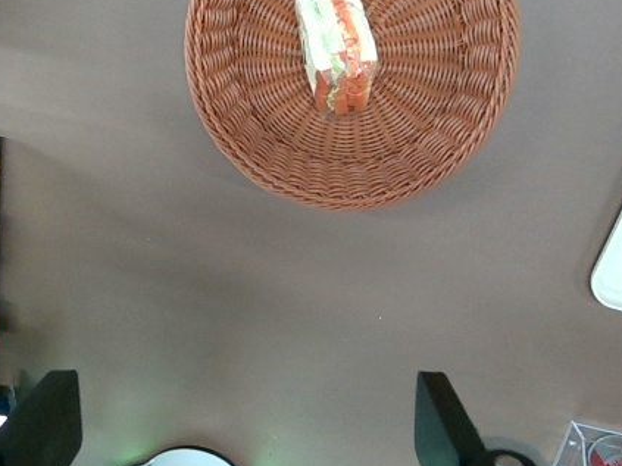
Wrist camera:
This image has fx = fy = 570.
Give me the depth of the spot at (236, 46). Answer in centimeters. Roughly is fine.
about 54 centimeters

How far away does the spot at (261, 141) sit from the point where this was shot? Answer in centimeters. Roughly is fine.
about 56 centimeters

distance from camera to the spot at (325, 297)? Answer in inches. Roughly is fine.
about 26 inches

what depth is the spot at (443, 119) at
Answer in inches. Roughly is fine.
about 22 inches

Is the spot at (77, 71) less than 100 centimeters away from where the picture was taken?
yes

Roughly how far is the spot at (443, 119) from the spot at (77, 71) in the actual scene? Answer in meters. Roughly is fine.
about 0.37 meters

